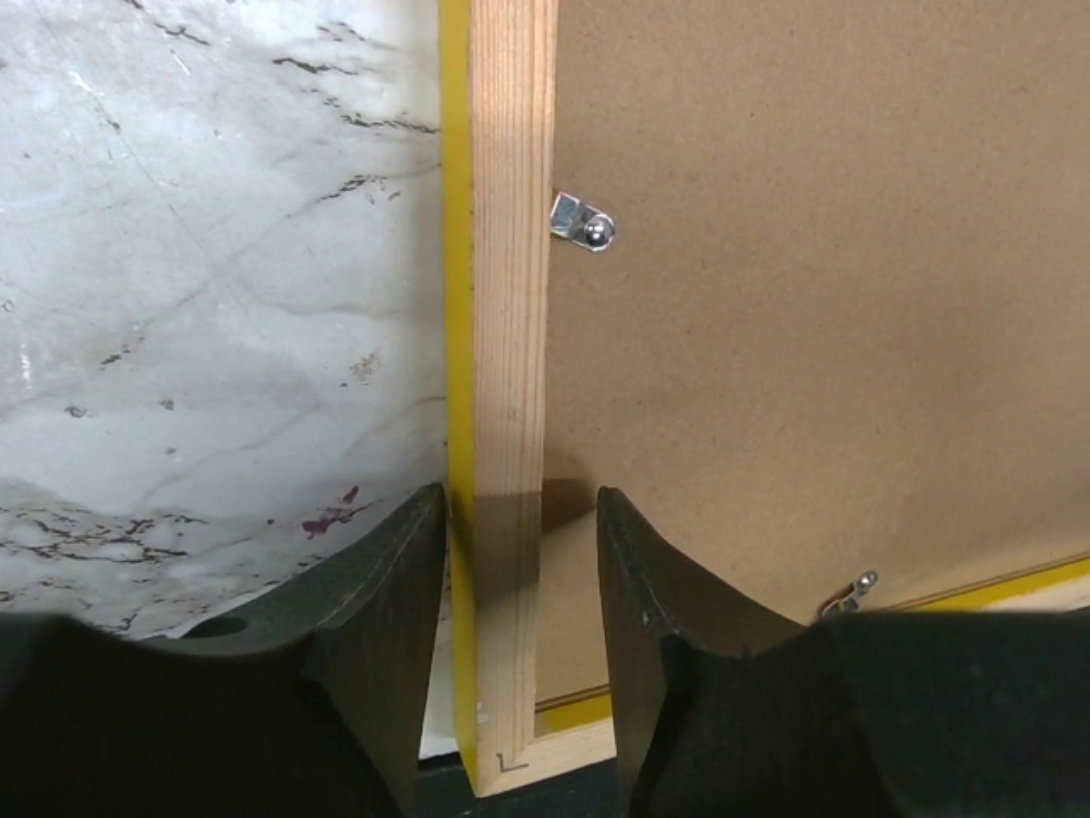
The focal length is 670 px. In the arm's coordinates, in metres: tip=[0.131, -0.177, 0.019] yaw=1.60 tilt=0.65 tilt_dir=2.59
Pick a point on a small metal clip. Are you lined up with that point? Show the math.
Small metal clip: at (576, 222)
Where the gripper would land if lowered vertically: (520, 501)
Offset right in the picture ≈ 0.015 m
Offset up in the picture ≈ 0.060 m
Picture right, in the arm's axes = (cos(yaw), sin(yaw)) = (cos(1.60), sin(1.60)) = (-0.029, 1.000)
Picture up, in the arm's axes = (-sin(yaw), cos(yaw)) = (-1.000, -0.029)
Move = offset right · picture right + offset up · picture up = 0.015 · (-0.029, 1.000) + 0.060 · (-1.000, -0.029) = (-0.060, 0.013) m
Goal = tip + move = (0.131, -0.177) + (-0.060, 0.013) = (0.071, -0.164) m
Length of the move = √((-0.060)² + 0.013²) = 0.061 m
Lined up (within 0.02 m)? 0.061 ≥ 0.02, so no
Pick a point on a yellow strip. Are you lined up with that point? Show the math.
Yellow strip: at (460, 553)
Where the gripper would land if lowered vertically: (520, 501)
Offset right in the picture ≈ -0.014 m
Offset up in the picture ≈ -0.010 m
Picture right, in the arm's axes = (cos(yaw), sin(yaw)) = (cos(1.60), sin(1.60)) = (-0.029, 1.000)
Picture up, in the arm's axes = (-sin(yaw), cos(yaw)) = (-1.000, -0.029)
Move = offset right · picture right + offset up · picture up = -0.014 · (-0.029, 1.000) + (-0.010) · (-1.000, -0.029) = (0.010, -0.014) m
Goal = tip + move = (0.131, -0.177) + (0.010, -0.014) = (0.141, -0.191) m
Length of the move = √(0.010² + (-0.014)²) = 0.017 m
Lined up (within 0.02 m)? 0.017 < 0.02, so yes
